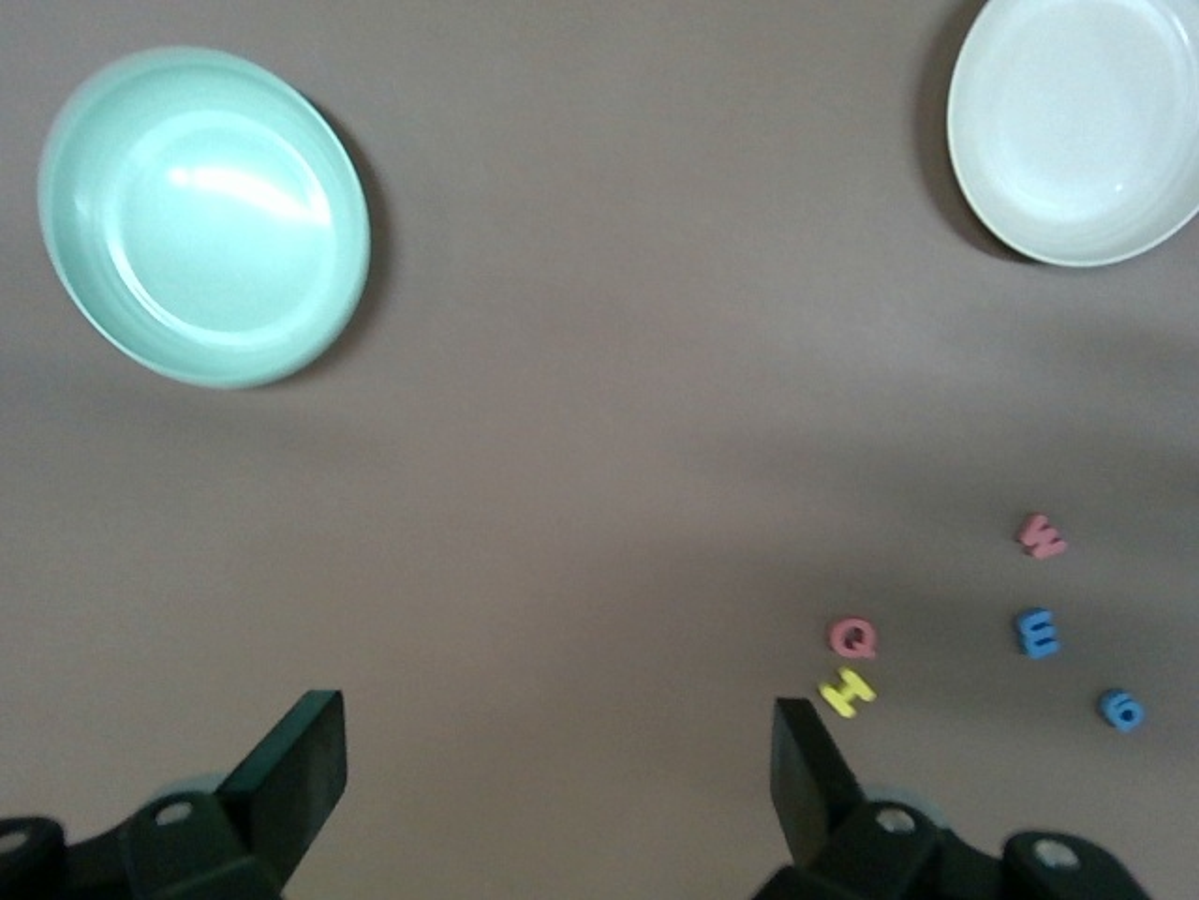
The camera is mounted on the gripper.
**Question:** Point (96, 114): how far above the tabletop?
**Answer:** 17 mm.

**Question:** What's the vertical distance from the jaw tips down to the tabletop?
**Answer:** 361 mm.

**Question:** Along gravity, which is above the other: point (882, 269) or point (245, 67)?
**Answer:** Point (245, 67).

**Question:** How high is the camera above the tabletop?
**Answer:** 510 mm.

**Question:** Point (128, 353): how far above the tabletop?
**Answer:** 24 mm.

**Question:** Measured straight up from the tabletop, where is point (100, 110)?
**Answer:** 17 mm.

